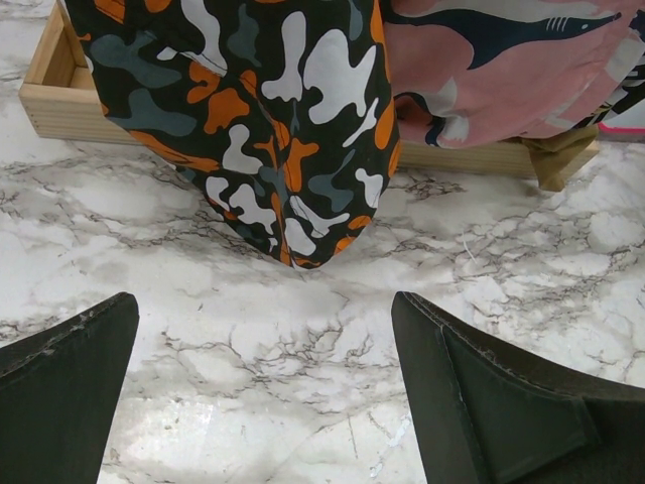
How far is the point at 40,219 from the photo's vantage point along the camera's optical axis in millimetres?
360

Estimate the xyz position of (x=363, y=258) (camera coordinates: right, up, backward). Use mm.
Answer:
(37, -16, -412)

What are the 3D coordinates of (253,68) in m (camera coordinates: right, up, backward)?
(-0.036, 0.089, -0.222)

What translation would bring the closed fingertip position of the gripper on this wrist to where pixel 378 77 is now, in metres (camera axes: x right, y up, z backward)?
(0.046, 0.102, -0.072)

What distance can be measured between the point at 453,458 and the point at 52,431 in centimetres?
8.9

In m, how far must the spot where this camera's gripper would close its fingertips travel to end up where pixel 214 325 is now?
0.219

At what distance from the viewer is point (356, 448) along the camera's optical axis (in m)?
0.329

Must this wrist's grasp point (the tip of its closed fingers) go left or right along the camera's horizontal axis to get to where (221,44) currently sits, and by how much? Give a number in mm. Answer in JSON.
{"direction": "left", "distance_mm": 31}

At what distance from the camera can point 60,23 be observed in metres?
0.407

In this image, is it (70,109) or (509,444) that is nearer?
(509,444)

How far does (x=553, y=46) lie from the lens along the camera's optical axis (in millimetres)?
260

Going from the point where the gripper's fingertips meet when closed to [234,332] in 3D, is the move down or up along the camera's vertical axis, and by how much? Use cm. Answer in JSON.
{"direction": "down", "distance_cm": 5.3}

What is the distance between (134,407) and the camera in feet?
1.005

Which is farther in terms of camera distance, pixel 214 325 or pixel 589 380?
pixel 214 325

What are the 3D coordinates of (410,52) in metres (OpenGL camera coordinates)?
(0.058, 0.126, -0.296)

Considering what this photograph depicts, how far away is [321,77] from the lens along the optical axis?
195mm

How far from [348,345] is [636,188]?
0.418 meters

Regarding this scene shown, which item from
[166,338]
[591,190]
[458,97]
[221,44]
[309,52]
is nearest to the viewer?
[309,52]

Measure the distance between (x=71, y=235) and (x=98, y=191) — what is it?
0.050m

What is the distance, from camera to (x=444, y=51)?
282 millimetres

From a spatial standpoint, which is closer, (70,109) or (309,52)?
(309,52)

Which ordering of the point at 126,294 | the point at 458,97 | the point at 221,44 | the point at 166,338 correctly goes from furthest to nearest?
the point at 166,338 → the point at 458,97 → the point at 221,44 → the point at 126,294

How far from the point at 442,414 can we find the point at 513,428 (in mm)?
33

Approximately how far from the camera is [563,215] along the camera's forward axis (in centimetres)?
49.4

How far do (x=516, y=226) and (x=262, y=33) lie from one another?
36.4 centimetres

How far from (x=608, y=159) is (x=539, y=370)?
0.575 metres

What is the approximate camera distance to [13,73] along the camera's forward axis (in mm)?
430
